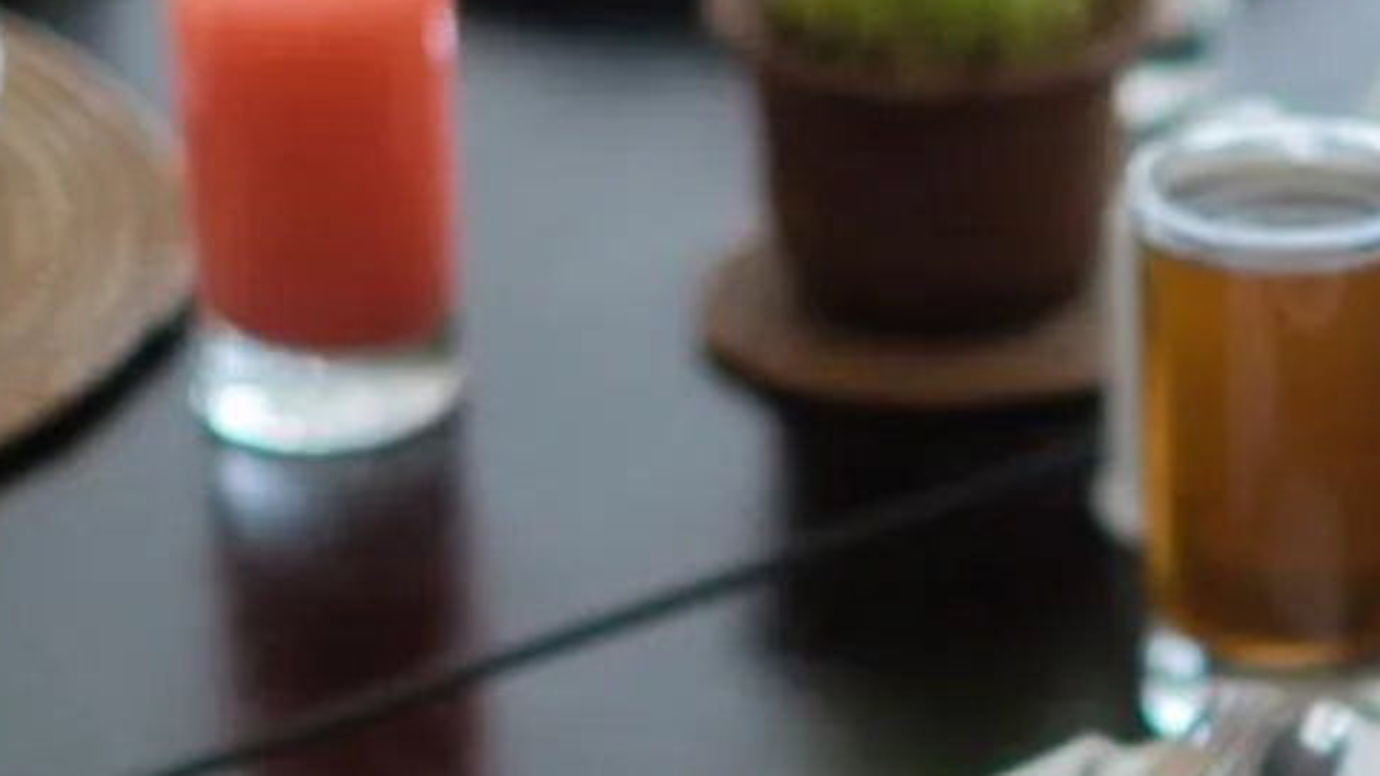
depth to the glass drinking tumbler @ (1289, 410) - 4.4 feet
